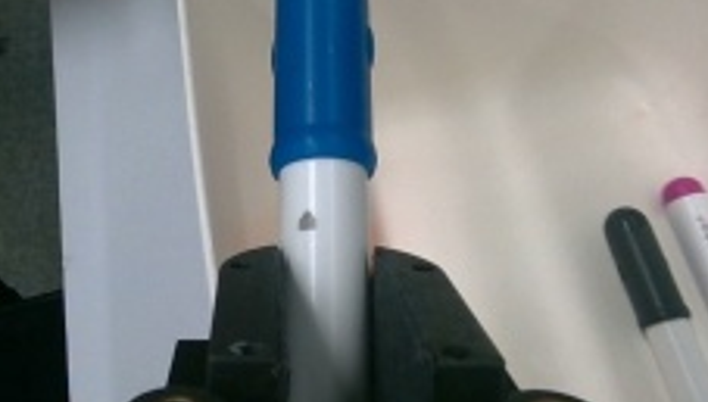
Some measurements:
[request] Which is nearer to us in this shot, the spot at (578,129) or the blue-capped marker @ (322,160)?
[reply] the blue-capped marker @ (322,160)
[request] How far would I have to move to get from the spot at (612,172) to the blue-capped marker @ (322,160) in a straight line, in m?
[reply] 0.211 m
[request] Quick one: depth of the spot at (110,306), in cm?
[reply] 29.9 cm
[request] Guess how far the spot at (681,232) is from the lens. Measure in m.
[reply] 0.273 m
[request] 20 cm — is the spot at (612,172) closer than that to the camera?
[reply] no
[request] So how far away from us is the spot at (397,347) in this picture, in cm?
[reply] 8.7 cm
